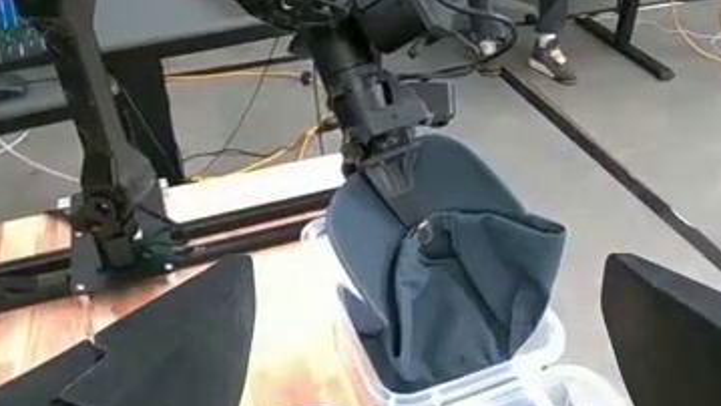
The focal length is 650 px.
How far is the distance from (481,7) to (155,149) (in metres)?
2.299

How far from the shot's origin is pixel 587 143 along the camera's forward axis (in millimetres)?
2700

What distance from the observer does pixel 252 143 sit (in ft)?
9.060

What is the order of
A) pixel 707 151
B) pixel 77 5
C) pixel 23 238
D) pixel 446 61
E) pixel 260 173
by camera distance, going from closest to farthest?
1. pixel 77 5
2. pixel 23 238
3. pixel 260 173
4. pixel 707 151
5. pixel 446 61

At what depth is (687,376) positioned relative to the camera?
0.273 feet

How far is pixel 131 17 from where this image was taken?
122.0 centimetres

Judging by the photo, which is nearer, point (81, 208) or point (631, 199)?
point (81, 208)

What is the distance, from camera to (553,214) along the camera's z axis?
2.345m

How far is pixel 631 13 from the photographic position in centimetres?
331.8

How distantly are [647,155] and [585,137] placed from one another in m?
0.260

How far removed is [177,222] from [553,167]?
193.8 centimetres

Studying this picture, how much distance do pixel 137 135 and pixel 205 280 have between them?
1209mm

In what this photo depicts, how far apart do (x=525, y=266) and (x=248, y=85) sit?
2783mm

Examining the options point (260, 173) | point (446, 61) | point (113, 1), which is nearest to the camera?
point (260, 173)

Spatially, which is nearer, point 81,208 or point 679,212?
point 81,208

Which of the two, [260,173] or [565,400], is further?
[260,173]

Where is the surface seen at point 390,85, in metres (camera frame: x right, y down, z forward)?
(0.028, -0.109, 0.596)

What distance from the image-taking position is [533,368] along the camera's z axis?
557 millimetres

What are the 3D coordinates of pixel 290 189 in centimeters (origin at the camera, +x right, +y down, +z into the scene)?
(-10.6, -2.1, 99.9)

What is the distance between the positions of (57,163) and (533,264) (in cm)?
254.3

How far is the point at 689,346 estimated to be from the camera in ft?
0.269

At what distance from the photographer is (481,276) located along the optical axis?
60.7 cm

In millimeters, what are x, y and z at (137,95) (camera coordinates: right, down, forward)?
(-410, -199, 1202)
